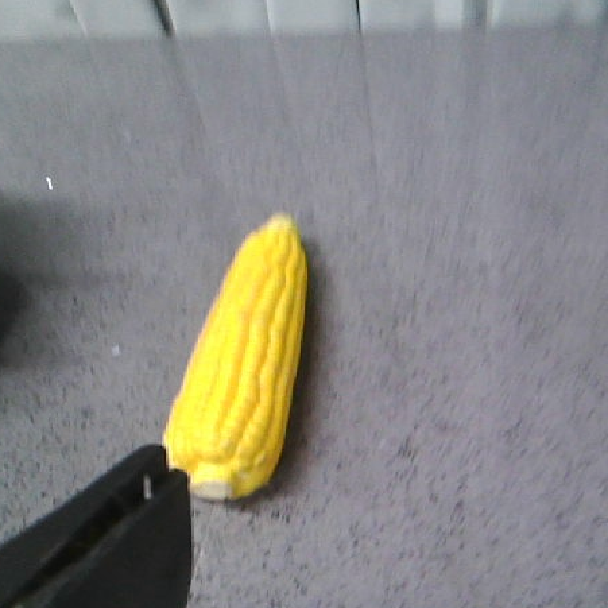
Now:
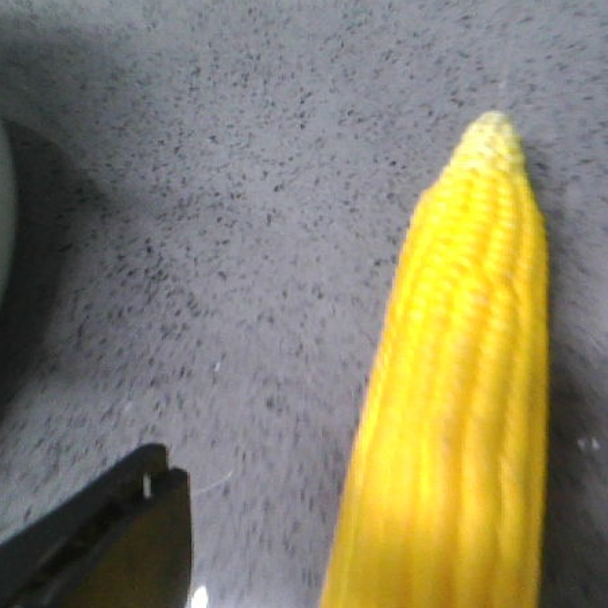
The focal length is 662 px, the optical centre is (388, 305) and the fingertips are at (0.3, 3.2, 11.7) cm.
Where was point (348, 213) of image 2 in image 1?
[204, 276]
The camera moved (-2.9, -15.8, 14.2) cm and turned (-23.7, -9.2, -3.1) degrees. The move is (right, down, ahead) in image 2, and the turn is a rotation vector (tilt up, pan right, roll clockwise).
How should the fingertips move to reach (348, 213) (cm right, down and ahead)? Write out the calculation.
Same point in image 1: (204, 276)
Lens distortion: small
With the camera's turn undone = (204, 276) rotated by (23.7, 9.2, 3.1) degrees = (312, -24)
Parallax in y = -24 - 213 = -237 px
Pixels from centre = -24 - 305 = -329 px
Depth = (focal length * move down - pixels from centre * move ahead) / parallax = (662 * (-15.8) - (-329) * 14.2) / (-237) = (-10459.6 - (-4671.8)) / (-237) = -5787.8 / (-237) = 24.4 cm
Right of the camera = (x - centre x) * depth / focal length = (348 - 388) * 24.4 / 662 = -1.5 cm
Down from the camera = (y - centre y) * depth / focal length = (213 - 305) * 24.4 / 662 = -3.4 cm
From the fingertips = (right, down, depth) - fingertips = (-1.5, -3.4, 24.4) - (0.3, 3.2, 11.7) = (-1.8, -6.6, 12.7) cm
Between the fingers? no
